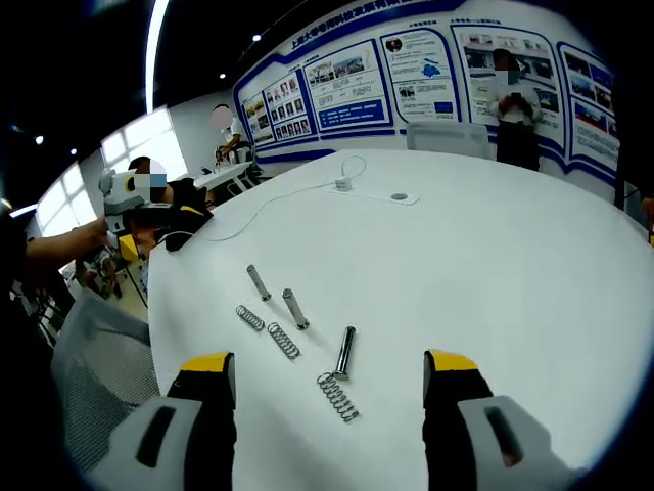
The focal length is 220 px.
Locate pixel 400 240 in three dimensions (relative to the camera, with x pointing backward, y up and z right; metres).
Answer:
(-0.345, 0.020, 0.115)

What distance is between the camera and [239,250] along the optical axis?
0.444 m

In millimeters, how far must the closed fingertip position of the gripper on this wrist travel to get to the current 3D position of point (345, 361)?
77

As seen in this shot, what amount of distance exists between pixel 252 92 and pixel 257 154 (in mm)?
1495

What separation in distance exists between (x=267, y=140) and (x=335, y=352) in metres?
4.367

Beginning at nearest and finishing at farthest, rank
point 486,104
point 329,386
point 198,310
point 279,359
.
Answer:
point 329,386
point 279,359
point 198,310
point 486,104

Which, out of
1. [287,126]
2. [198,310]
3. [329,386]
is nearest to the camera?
[329,386]

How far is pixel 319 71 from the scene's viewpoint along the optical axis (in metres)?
2.027

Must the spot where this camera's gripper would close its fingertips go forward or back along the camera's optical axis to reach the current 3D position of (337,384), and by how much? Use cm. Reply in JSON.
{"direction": "forward", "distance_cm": 5.4}

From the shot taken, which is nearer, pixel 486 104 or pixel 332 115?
pixel 486 104

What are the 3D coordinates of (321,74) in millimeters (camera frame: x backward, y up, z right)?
(-2040, 2270, -120)

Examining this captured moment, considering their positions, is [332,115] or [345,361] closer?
[345,361]

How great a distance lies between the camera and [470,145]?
2.611 ft

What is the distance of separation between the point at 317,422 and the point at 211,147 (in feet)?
16.318

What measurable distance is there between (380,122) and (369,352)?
245.5cm

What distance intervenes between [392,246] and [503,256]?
0.186 meters

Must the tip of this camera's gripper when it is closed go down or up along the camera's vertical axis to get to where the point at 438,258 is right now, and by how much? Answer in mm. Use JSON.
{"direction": "up", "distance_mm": 54}

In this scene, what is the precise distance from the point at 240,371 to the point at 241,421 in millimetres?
63

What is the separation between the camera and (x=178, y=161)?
10.806ft

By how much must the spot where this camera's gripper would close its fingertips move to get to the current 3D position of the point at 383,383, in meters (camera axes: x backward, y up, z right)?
(-0.045, -0.059, 0.045)

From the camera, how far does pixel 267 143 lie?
375.5 centimetres

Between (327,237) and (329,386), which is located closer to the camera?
(329,386)

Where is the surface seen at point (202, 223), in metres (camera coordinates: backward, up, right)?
(-0.676, 0.107, -0.462)

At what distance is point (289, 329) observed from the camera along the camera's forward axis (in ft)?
0.810

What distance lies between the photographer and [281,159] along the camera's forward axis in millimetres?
3747

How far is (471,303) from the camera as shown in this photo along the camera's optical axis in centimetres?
21.2

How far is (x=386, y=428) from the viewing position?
133 mm
